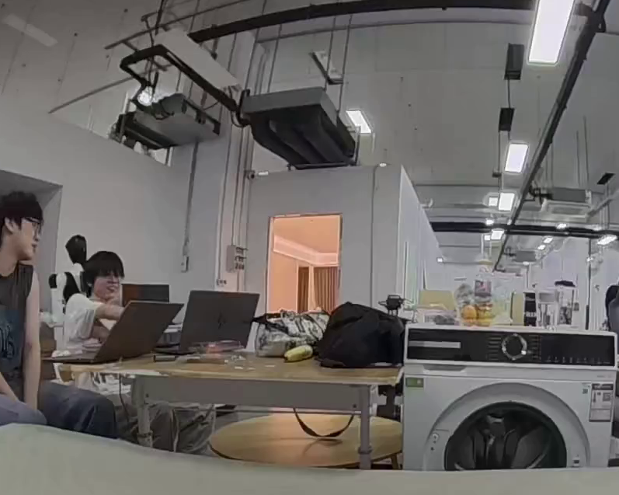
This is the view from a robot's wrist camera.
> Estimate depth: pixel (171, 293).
616 centimeters
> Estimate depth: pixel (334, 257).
671 centimeters
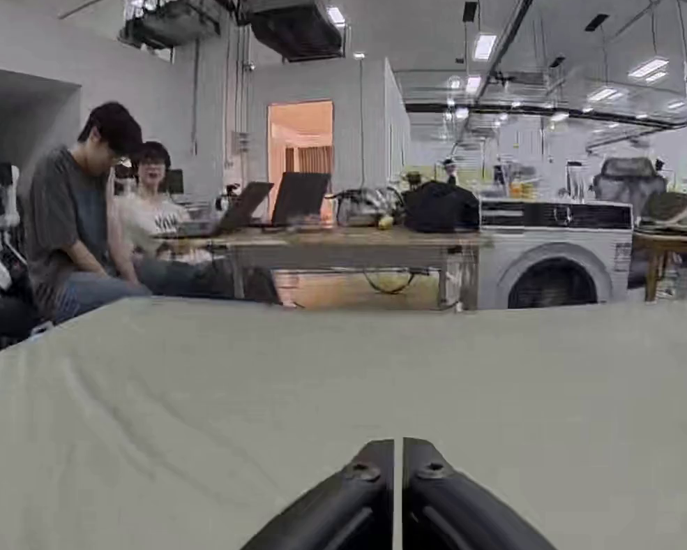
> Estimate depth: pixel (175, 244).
118 centimeters
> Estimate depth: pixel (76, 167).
128 centimeters
